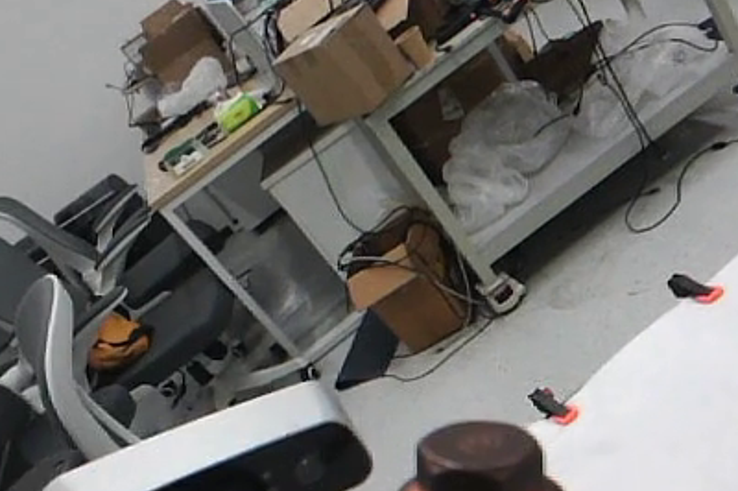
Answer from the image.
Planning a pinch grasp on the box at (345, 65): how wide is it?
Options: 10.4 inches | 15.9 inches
10.4 inches
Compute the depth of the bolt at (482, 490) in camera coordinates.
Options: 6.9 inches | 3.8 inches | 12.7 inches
3.8 inches
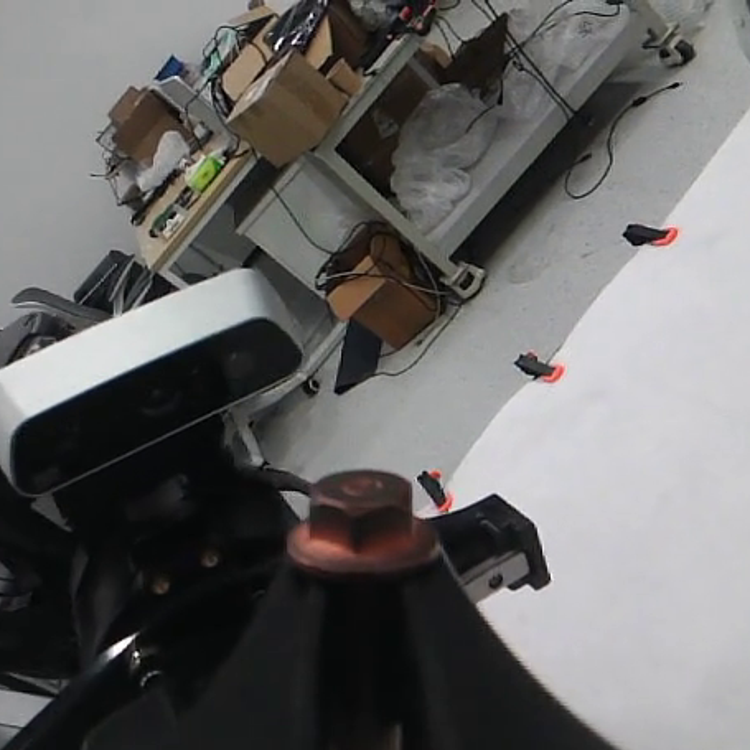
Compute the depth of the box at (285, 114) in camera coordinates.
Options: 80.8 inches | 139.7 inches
80.8 inches
